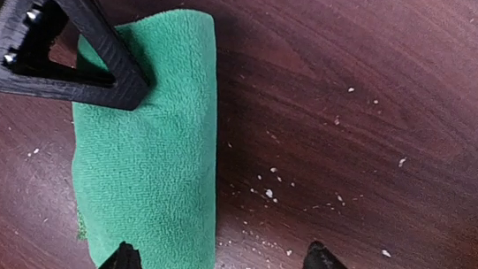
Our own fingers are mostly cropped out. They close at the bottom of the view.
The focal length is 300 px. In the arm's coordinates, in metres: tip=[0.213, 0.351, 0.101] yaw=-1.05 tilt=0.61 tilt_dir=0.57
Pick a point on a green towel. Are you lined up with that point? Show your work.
Green towel: at (143, 167)
Spot straight below the gripper: (225, 212)
Error right in the picture: about -0.037 m
Error up in the picture: about 0.032 m
Picture right, in the arm's axes = (cos(yaw), sin(yaw)) = (cos(-1.05), sin(-1.05)) = (0.498, -0.867)
Picture up, in the arm's axes = (-sin(yaw), cos(yaw)) = (0.867, 0.498)
Move = error right * picture right + error up * picture up = -0.037 * (0.498, -0.867) + 0.032 * (0.867, 0.498) = (0.009, 0.048) m
Goal = tip + move = (0.213, 0.351) + (0.009, 0.048) = (0.222, 0.399) m
Distance to move = sqrt(0.009^2 + 0.048^2) = 0.049 m
Lined up (within 0.02 m)? 0.049 >= 0.02, so no
